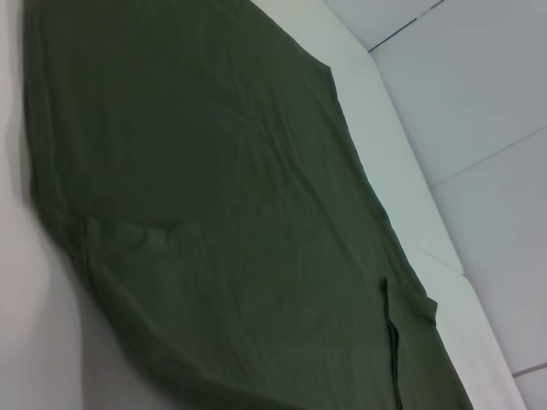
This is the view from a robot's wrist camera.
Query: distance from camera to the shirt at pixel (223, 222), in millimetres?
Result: Roughly 377 mm.
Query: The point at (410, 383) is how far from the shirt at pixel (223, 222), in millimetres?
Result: About 259 mm.
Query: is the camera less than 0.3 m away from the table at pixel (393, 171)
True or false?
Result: false
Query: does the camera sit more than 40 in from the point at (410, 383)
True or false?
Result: false
